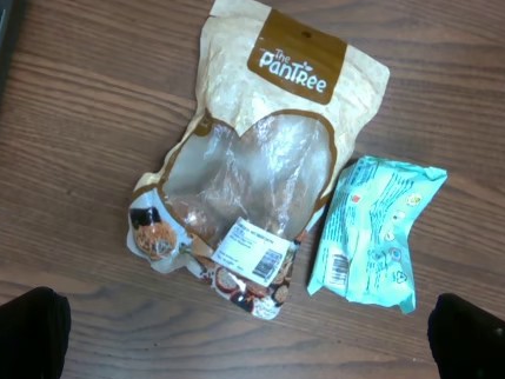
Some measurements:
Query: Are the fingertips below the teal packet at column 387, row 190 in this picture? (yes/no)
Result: Yes.
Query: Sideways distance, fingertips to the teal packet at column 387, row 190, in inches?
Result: 4.2 in to the right, more or less.
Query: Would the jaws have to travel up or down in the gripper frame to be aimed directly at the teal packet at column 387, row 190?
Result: In the tool frame, the vertical direction toward the teal packet at column 387, row 190 is down.
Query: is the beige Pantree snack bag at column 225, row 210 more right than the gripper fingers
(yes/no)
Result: No
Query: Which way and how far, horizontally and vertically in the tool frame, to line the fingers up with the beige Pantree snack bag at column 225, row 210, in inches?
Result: To center the beige Pantree snack bag at column 225, row 210 on the tool axis, the gripper moves 0.6 in to the left and 2.8 in down.
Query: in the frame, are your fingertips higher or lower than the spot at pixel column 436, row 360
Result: The fingertips are higher in the frame.
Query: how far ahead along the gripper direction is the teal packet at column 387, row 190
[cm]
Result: I'd say 18.1 cm.
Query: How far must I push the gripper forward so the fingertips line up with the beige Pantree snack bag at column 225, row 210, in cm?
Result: The beige Pantree snack bag at column 225, row 210 is 16.6 cm ahead.
